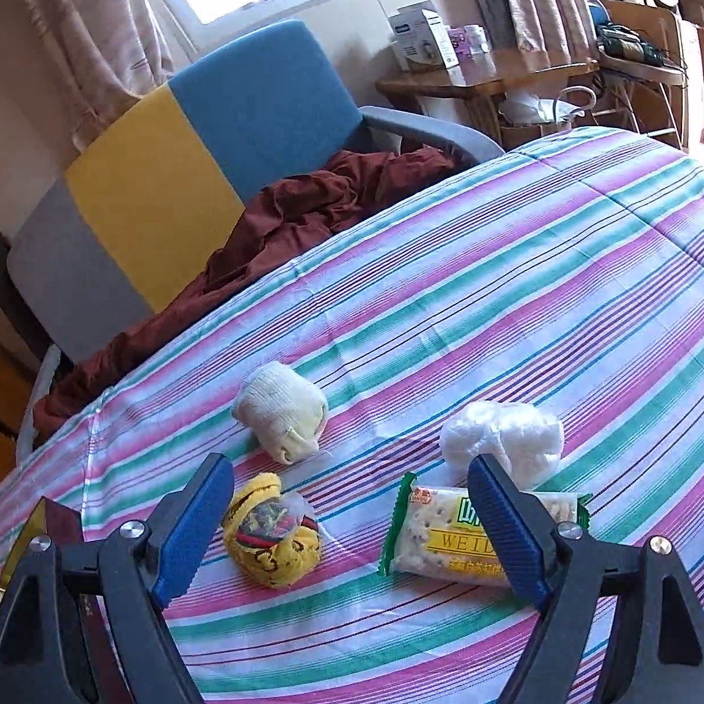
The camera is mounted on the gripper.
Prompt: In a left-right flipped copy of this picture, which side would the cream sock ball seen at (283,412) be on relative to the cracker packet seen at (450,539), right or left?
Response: Right

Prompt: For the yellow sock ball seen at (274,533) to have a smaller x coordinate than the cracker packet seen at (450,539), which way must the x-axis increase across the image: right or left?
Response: Right

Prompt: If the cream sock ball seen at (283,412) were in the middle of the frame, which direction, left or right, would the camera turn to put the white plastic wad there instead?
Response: Right

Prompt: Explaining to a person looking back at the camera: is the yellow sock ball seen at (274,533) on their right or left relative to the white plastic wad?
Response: Right

